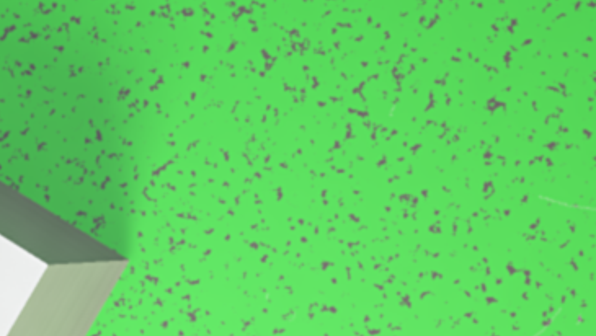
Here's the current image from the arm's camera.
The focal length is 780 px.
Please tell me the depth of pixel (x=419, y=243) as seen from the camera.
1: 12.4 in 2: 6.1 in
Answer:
1
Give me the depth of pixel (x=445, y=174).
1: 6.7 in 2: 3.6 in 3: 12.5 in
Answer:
3
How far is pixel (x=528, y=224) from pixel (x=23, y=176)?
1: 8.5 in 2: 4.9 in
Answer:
1
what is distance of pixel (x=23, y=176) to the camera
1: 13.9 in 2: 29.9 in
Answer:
1
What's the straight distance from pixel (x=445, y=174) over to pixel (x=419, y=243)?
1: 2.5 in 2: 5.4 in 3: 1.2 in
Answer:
3
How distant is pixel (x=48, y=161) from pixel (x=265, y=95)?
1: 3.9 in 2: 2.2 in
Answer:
1
